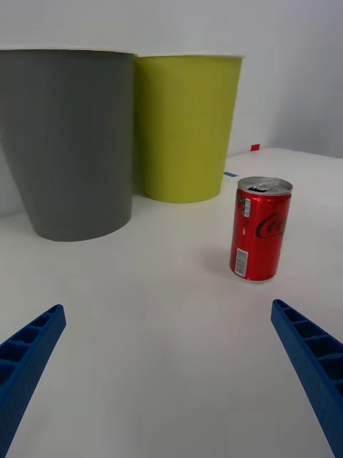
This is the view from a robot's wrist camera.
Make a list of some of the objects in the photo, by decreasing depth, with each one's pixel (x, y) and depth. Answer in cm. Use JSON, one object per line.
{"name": "blue tape", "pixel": [231, 174], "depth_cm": 64.7}
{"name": "yellow-green bin", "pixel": [184, 104], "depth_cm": 41.6}
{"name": "gray bin", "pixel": [66, 116], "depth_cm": 30.7}
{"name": "red soda can", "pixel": [262, 203], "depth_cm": 25.8}

